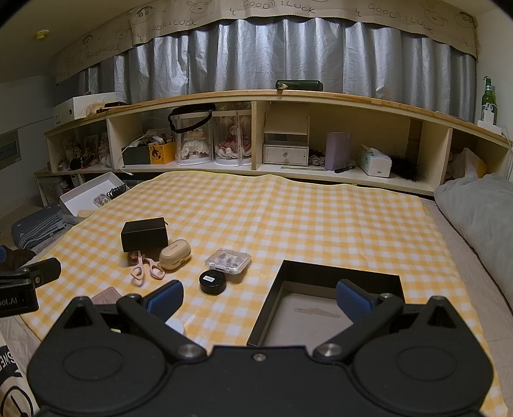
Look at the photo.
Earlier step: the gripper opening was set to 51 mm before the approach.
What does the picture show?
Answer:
A robot gripper is over a surface with a yellow checked cloth holding an open black box, scissors and other small items, with a wooden shelf and grey curtains behind.
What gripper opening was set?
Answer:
51 mm
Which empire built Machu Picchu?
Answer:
Machu Picchu was built by the Inca Empire.
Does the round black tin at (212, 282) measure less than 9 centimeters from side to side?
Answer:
Yes
